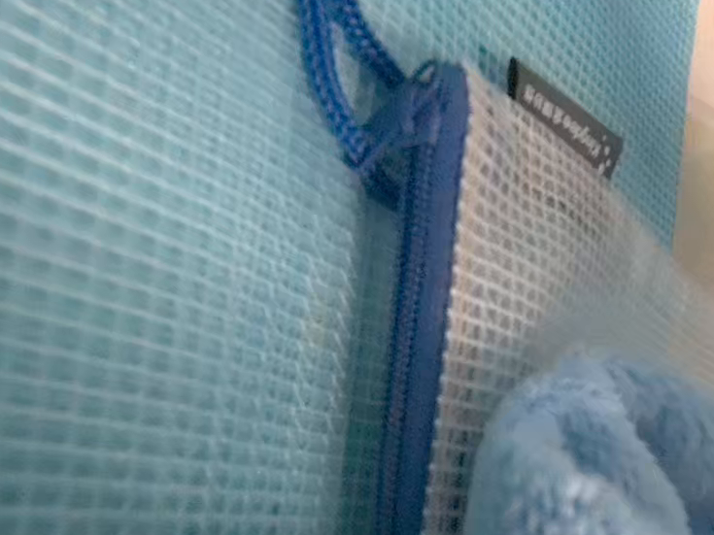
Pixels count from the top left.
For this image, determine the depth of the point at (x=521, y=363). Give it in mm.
101mm
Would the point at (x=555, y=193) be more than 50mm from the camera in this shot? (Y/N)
Y
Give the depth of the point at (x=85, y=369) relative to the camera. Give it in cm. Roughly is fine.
7cm
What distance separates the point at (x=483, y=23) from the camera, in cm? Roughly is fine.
12cm
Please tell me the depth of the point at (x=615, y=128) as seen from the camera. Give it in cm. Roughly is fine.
16cm
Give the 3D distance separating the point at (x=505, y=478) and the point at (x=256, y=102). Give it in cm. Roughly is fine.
5cm
